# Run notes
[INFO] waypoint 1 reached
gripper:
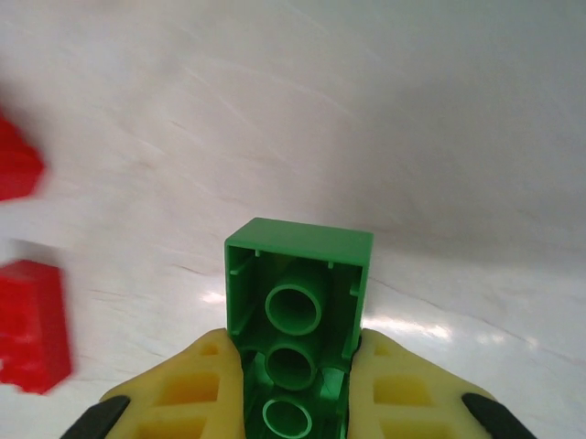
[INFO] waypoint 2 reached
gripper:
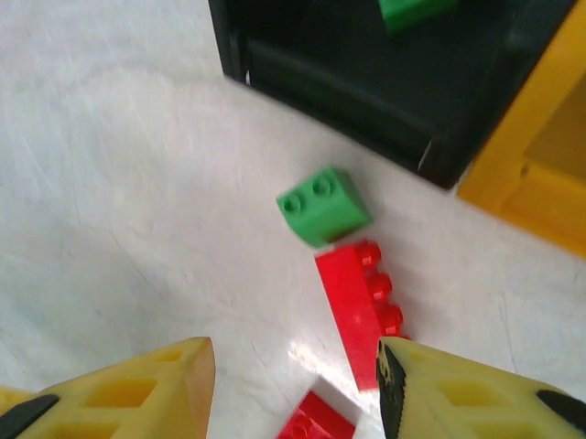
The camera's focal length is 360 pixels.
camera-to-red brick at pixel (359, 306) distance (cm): 16
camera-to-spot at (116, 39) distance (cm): 24
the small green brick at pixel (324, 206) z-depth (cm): 16
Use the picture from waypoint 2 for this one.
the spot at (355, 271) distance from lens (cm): 16
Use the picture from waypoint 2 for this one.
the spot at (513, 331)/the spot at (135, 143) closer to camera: spot at (513, 331)
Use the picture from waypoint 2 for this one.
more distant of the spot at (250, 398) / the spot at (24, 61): spot at (24, 61)
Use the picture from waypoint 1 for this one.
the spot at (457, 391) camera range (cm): 6
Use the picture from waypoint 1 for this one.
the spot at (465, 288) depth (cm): 12
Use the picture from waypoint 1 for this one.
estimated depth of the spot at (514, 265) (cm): 11
